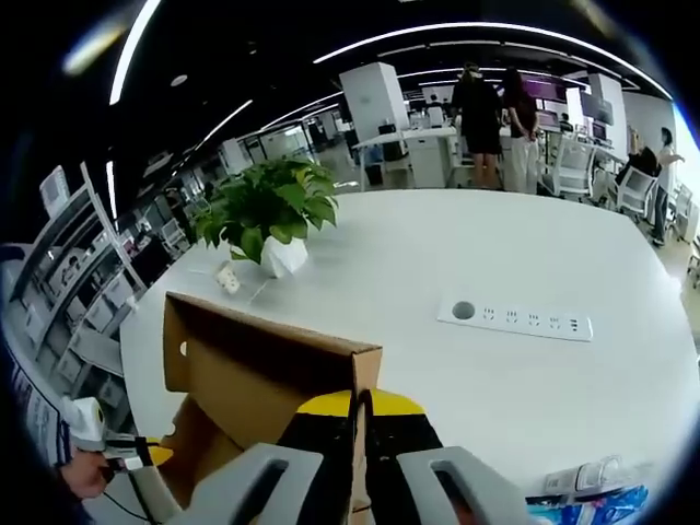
- How far into the scene is the spot at (x=325, y=242), counting from the camera? Measure in mm.
= 692
- quick q: the spot at (x=217, y=133) farther from cam than the spot at (x=535, y=354)?
= yep
- What is the distance between the camera and the spot at (x=388, y=209)? Measure in mm.
= 766
- closer one? the spot at (x=492, y=268) / the spot at (x=407, y=165)
= spot at (x=492, y=268)
- What's the straight distance from the spot at (x=492, y=268) over to the spot at (x=407, y=165)? Measure in mm.
= 3897
- How far into the scene is the spot at (x=487, y=201), counting from the camera? Measure in mm.
= 648
